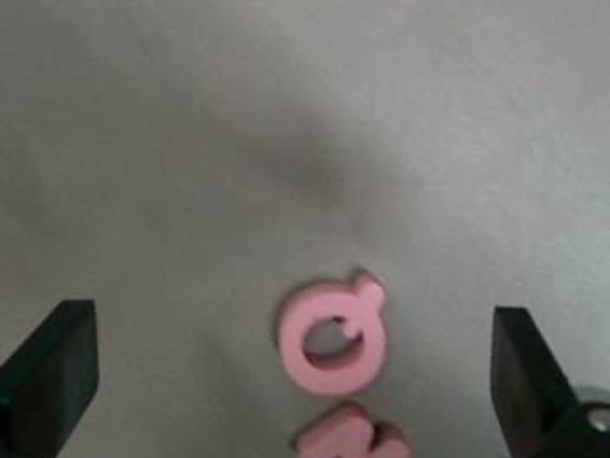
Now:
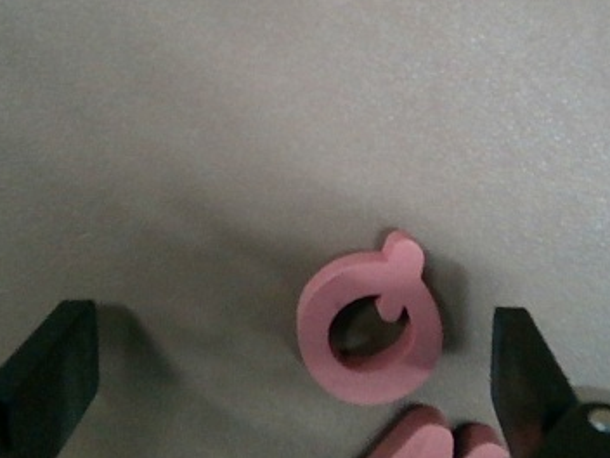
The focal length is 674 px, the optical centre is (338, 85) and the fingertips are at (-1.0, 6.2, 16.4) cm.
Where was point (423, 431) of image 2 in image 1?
[351, 421]
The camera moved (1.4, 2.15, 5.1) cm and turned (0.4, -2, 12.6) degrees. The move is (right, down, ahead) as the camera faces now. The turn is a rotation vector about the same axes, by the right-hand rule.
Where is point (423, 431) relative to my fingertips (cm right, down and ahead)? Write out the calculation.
In image 1: (351, 421)
Lens distortion: small
With the camera's turn undone = (351, 421) rotated by (-0.4, 2, -12.6) degrees = (449, 414)
Disparity in x = 449 − 423 = 26 px
Pixels from centre = 449 − 338 = 111 px
Depth = (focal length × move right − pixels from centre × move ahead) / disparity = (674 × 1.4 − 111 × 5.1) / 26 = (943.6 − 566.1) / 26 = 377.5 / 26 = 14.5 cm
Right of the camera = (x − centre x) × depth / focal length = (423 − 338) × 14.5 / 674 = 1.8 cm
Down from the camera = (y − centre y) × depth / focal length = (431 − 85) × 14.5 / 674 = 7.4 cm
Offset = (right, down, depth) − fingertips = (1.8, 7.4, 14.5) − (-1.0, 6.2, 16.4) = (2.8, 1.2, -1.9) cm
Is that point where the fingertips would close? maybe
